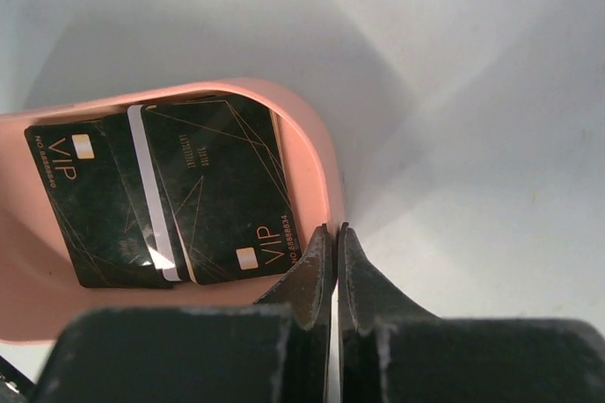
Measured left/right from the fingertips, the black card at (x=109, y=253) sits 11.2 cm to the left.
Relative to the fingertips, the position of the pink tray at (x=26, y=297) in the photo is lower.
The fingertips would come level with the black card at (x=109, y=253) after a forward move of 1.3 cm.
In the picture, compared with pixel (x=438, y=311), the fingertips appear higher.
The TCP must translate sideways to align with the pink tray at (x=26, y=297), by 15.5 cm to the left.
